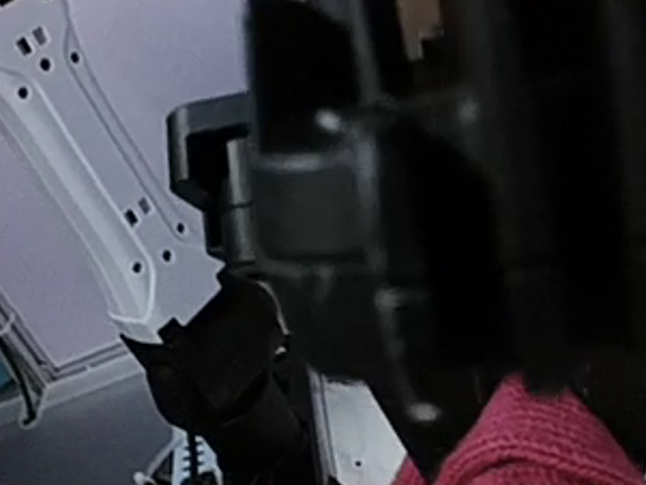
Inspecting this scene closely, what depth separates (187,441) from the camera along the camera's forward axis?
1.829 ft

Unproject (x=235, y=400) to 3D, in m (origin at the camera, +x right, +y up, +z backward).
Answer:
(-0.054, -0.096, -0.443)

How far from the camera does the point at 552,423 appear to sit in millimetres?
98

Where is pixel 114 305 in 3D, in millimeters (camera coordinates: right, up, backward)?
(-119, -36, -411)

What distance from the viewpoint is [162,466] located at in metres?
0.55

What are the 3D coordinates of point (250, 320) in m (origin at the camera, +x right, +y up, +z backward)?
(-0.043, -0.046, -0.436)

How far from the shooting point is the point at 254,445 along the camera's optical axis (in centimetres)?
46.8

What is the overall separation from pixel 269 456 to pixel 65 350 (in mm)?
328

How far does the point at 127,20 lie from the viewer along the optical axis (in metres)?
0.57

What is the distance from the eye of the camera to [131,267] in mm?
394

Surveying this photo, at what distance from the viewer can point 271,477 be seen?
0.48m

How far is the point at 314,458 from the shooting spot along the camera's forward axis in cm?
48.3

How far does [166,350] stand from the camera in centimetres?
40.8

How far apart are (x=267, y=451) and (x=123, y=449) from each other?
0.554ft
